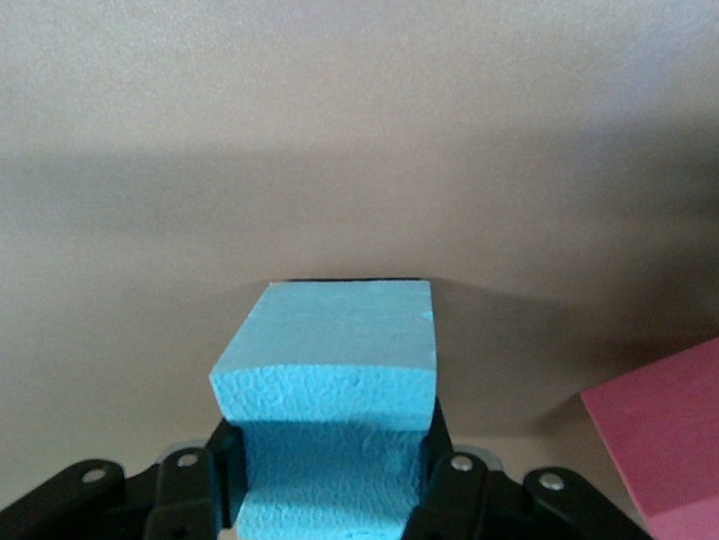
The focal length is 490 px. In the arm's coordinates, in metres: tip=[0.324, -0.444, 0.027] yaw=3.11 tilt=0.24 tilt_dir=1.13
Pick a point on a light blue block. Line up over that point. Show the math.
Light blue block: pixel (332, 415)
Going straight down, the gripper lands at: (337, 434)
Offset right in the image ≈ 0.005 m
Offset up in the image ≈ 0.030 m
Image right, in the arm's axes = (cos(yaw), sin(yaw)) = (cos(3.11), sin(3.11)) = (-1.000, 0.032)
Image up, in the arm's axes = (-sin(yaw), cos(yaw)) = (-0.032, -1.000)
Move = offset right × image right + offset up × image up = 0.005 × (-1.000, 0.032) + 0.030 × (-0.032, -1.000) = (-0.006, -0.030) m
Target = tip + move = (0.324, -0.444) + (-0.006, -0.030) = (0.318, -0.474) m
Length of the move = √((-0.006)² + (-0.030)²) = 0.031 m
Lined up before the move (within 0.02 m)? 0.031 ≥ 0.02, so no
